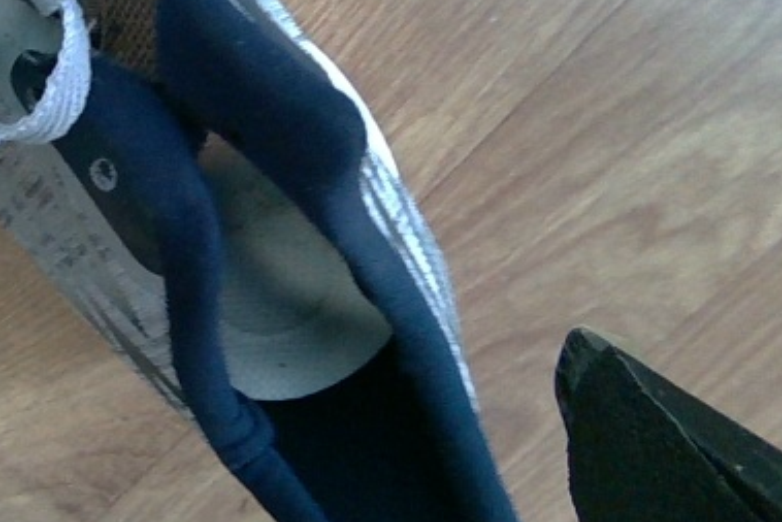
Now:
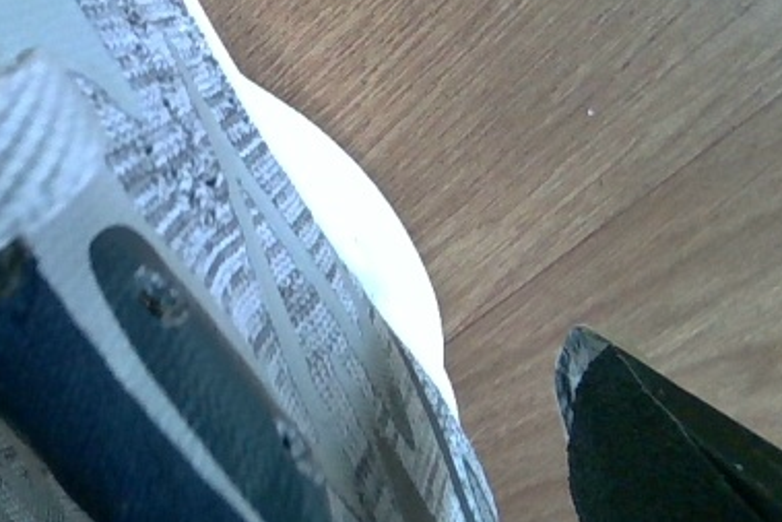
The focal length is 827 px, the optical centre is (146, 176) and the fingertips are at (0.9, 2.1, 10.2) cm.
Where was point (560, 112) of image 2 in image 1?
[471, 20]
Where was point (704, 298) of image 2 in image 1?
[596, 168]
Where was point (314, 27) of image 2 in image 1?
out of view
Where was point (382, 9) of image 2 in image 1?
out of view
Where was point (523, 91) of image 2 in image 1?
[443, 5]
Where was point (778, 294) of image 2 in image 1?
[649, 162]
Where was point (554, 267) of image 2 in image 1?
[481, 146]
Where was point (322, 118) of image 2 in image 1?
[303, 29]
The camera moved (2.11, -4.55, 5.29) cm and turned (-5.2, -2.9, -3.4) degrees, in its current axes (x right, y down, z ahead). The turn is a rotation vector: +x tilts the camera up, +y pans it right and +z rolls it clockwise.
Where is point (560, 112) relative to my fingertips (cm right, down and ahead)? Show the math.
Same point in image 1: (471, 20)
Lens distortion: small
Corrected for the turn = (471, 20) rotated by (5.2, 2.9, 3.4) degrees = (539, -42)
Shift in y = -42 - 112 = -154 px
Pixels from centre = -42 - 176 = -218 px
Depth = (focal length × move down - pixels from centre × move ahead) / shift = (827 × (-4.55) - (-218) × 5.29) / (-154) = (-3762.85 - (-1153.22)) / (-154) = -2609.63 / (-154) = 16.9 cm
Right of the camera = (x - centre x) × depth / focal length = (560 - 146) × 16.9 / 827 = 8.5 cm
Down from the camera = (y - centre y) × depth / focal length = (112 - 176) × 16.9 / 827 = -1.3 cm
From the fingertips = (right, down, depth) - fingertips = (8.5, -1.3, 16.9) - (0.9, 2.1, 10.2) = (7.6, -3.4, 6.7) cm
Between the fingers? no
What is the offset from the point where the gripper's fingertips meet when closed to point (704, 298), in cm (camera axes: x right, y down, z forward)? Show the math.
Same point in image 1: (596, 168)
Lens distortion: small
Corrected for the turn = (596, 168) rotated by (5.2, 2.9, 3.4) degrees = (656, 120)
Shift in y = 120 - 298 = -178 px
Pixels from centre = 120 - 176 = -56 px
Depth = (focal length × move down - pixels from centre × move ahead) / shift = (827 × (-4.55) - (-56) × 5.29) / (-178) = (-3762.85 - (-296.24)) / (-178) = -3466.61 / (-178) = 19.5 cm
Right of the camera ≈ 13.4 cm
Down from the camera ≈ 2.9 cm
From the fingertips = (right, down, depth) - fingertips = (13.4, 2.9, 19.5) - (0.9, 2.1, 10.2) = (12.5, 0.8, 9.3) cm
Between the fingers? no
